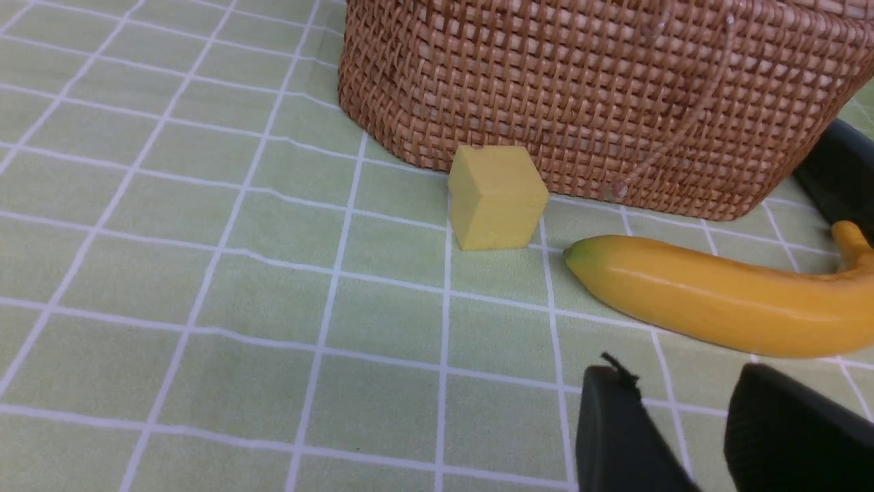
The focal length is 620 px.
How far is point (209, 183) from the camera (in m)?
0.263
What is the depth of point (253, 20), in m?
0.370
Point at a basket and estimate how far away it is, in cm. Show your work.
Position in the image: (669, 100)
Edge pixels: (343, 110), (839, 110)
Size in pixels = 839 - 343 = 496 px
Real size ~ 23.8 cm
Distance from the camera = focal length * real size / size in pixels = 620 * 23.8 / 496 = 29.8 cm
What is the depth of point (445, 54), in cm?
26.1
